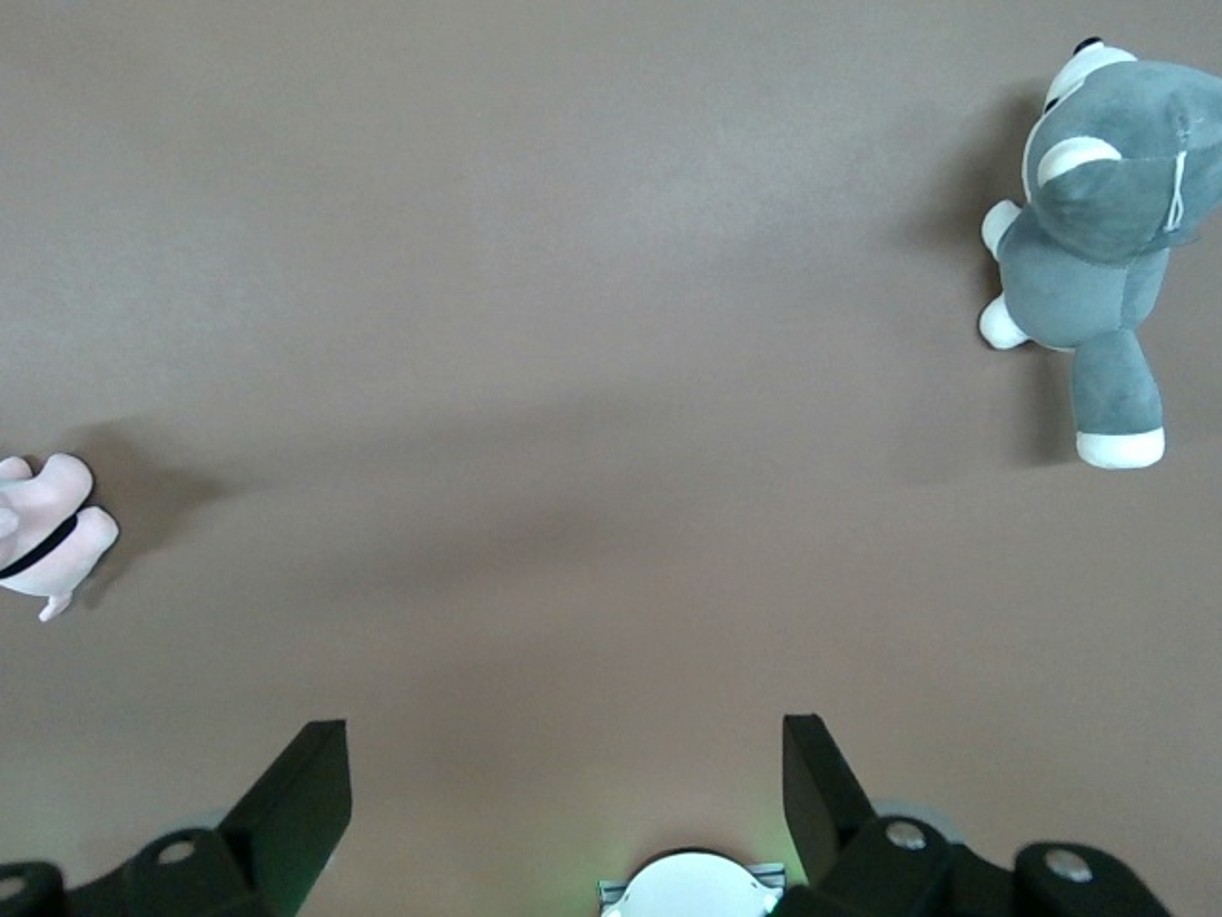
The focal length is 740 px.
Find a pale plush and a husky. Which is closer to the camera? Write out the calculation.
Pale plush: at (42, 533), depth: about 59.8 cm
Husky: at (1098, 258), depth: about 47.4 cm
Depths: 47.4 < 59.8
Closer to the camera: husky
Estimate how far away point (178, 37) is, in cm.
56.1
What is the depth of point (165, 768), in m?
0.715
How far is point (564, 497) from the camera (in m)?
0.634
